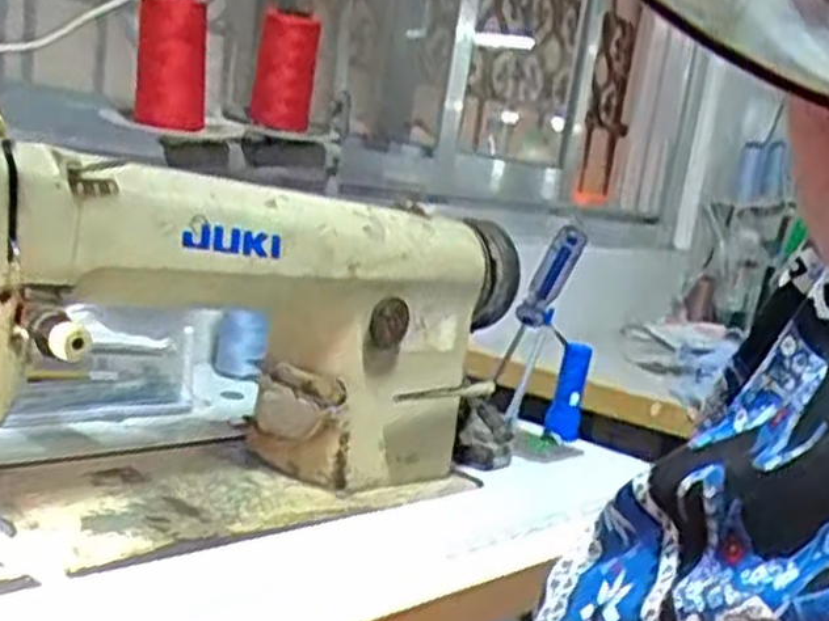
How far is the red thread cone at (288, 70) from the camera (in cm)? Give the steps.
Endpoints: (295, 11), (276, 130)
Physical size ≈ 11.3 cm
Size in pixels = √((295 − 276)² + (130 − 11)²) = 121 px
Focal length ≈ 1000 px
Depth = focal length × physical size ÷ size in pixels = 1000 × 11.3 ÷ 121 = 93.4 cm
